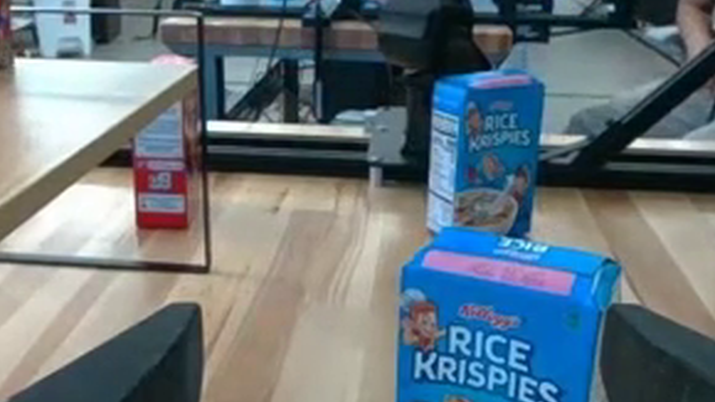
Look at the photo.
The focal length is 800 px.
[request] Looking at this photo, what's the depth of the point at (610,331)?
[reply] 10.6 cm from the camera.
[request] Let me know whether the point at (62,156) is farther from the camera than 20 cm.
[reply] yes
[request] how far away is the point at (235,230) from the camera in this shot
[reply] Its depth is about 64.2 cm.
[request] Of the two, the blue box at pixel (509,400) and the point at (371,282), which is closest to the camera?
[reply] The blue box at pixel (509,400), by the look of it.
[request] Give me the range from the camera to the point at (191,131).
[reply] Maybe 62.7 cm.
